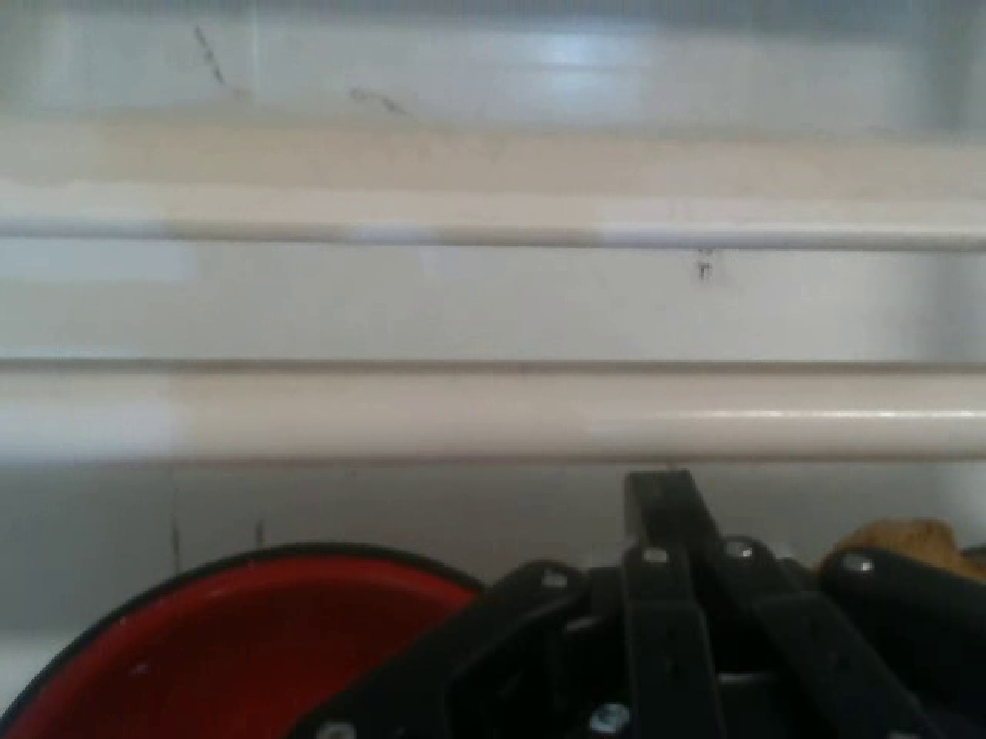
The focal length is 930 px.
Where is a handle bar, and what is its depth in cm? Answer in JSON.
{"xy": [493, 413], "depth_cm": 16.6}
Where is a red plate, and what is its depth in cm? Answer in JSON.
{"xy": [233, 648], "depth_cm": 23.8}
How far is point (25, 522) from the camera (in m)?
0.27
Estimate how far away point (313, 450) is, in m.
0.17
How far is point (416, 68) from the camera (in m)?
0.34
